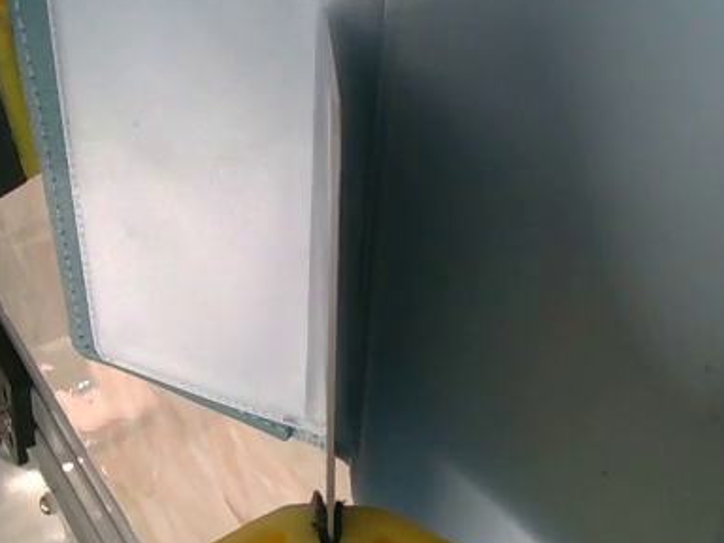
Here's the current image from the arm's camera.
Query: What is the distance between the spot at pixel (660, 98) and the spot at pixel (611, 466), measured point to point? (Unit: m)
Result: 0.046 metres
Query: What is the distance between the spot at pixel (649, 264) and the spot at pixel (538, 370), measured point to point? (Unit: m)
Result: 0.022 metres
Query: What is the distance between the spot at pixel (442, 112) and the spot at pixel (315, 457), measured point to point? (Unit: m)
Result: 0.086 metres
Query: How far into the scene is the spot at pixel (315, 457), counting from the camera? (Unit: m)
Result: 0.155 metres
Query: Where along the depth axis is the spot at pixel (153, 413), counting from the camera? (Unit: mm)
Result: 225 millimetres
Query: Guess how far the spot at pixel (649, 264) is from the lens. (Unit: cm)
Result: 8.3 centimetres
